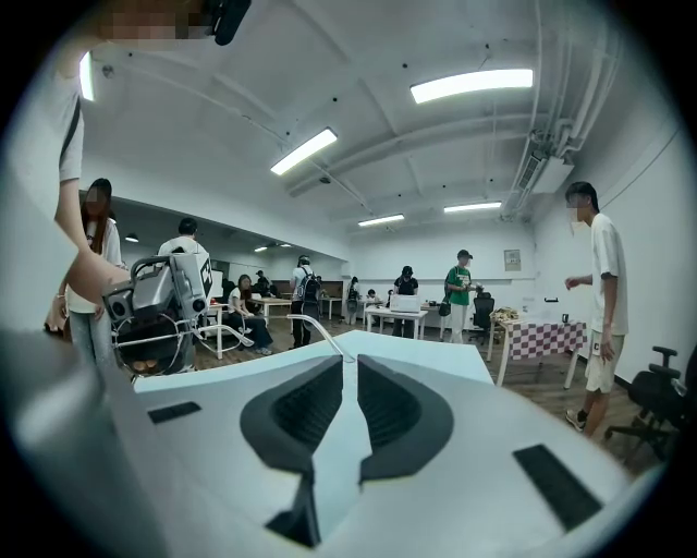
[request] In this picture, how far from the camera is pixel (378, 146), in feet?
[reply] 8.0ft
[request] Which is closest to the camera between pixel (296, 193) and pixel (211, 215)?
[reply] pixel (211, 215)
[request] Please tell me the depth of pixel (413, 136) as seen from the camera. Use feet.
[reply] 6.9ft
[request] Estimate how far from the lens pixel (463, 334) is. Use feet.
[reply] 11.2ft
[request] Would you say pixel (391, 206) lies more than 23ft from where the camera is? True or false?
[reply] false
[request] Is pixel (307, 199) at less than 8ft from the camera? True or false?
[reply] false
[request] Please determine how far apart pixel (463, 334) and pixel (211, 215) are. Use feet.
[reply] 19.9ft
[request] How far do you reckon pixel (296, 193) is from pixel (413, 136), in feet?
[reply] 9.8ft
